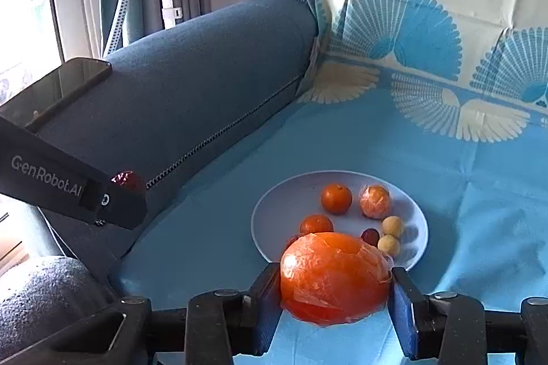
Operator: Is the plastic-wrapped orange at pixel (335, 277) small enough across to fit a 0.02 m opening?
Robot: No.
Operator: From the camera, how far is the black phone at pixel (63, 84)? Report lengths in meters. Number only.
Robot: 0.398
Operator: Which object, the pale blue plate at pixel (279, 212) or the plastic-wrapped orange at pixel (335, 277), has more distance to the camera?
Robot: pale blue plate
